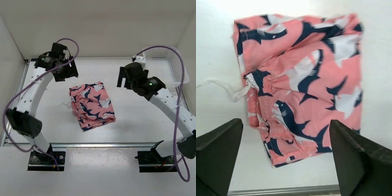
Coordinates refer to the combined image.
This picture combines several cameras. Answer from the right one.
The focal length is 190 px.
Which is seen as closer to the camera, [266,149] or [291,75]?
[291,75]

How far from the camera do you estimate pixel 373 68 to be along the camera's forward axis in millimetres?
433

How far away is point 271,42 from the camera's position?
324 millimetres

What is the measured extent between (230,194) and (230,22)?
37.6 cm

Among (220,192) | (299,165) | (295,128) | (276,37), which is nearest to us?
(220,192)

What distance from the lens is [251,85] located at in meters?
0.34

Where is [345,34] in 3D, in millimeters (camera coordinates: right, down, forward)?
(99, -121, 360)

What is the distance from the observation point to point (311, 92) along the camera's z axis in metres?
0.35

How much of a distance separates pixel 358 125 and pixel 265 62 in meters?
0.27

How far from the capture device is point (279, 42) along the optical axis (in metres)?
0.33

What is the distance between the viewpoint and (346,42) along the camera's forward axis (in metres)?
0.35

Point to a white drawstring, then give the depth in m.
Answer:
[240,93], 0.367 m

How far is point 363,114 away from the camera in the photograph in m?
0.46

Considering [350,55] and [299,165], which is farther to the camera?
[299,165]

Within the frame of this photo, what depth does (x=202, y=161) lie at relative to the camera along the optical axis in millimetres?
86

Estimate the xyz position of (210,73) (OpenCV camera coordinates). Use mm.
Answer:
(-154, -46, 344)

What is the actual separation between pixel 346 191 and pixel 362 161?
0.113 ft

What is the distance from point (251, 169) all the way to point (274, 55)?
26.3cm
